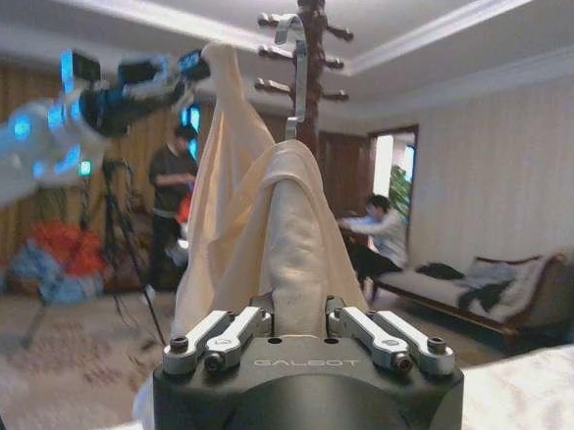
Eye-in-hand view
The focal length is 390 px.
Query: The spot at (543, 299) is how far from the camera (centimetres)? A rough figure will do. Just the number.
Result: 271
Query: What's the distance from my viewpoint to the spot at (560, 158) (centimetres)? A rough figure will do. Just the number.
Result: 331
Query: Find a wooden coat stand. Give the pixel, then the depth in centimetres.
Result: (312, 18), 97 centimeters
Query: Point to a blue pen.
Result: not in this picture
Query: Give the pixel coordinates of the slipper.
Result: not in frame
